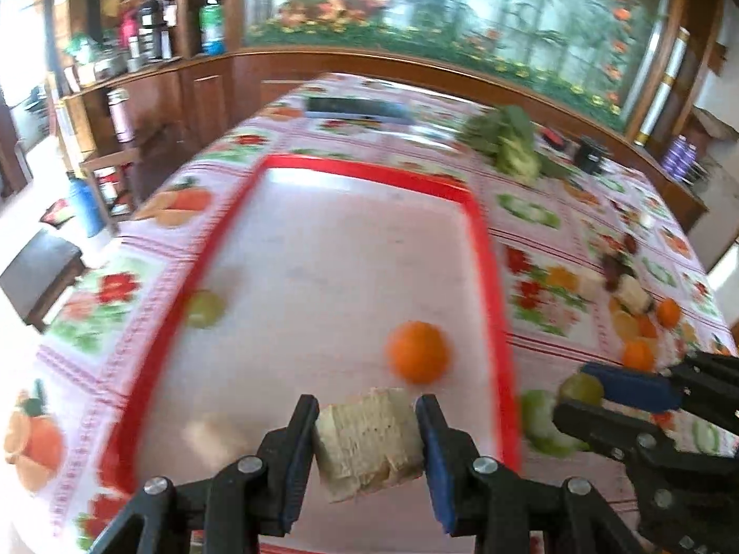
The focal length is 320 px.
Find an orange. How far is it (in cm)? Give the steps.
Location: (418, 348)
Edge pixels: (387, 352), (449, 352)
Apparent span = 449 - 387 = 62 px
Real span ≈ 3.5 cm
Distance = focal length × real span / apparent span = 320 × 3.5 / 62 = 18.1 cm
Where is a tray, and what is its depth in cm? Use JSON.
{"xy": [327, 253], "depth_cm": 24.1}
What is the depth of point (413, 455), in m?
0.090
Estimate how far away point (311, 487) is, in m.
0.148
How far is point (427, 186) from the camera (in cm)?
28.1
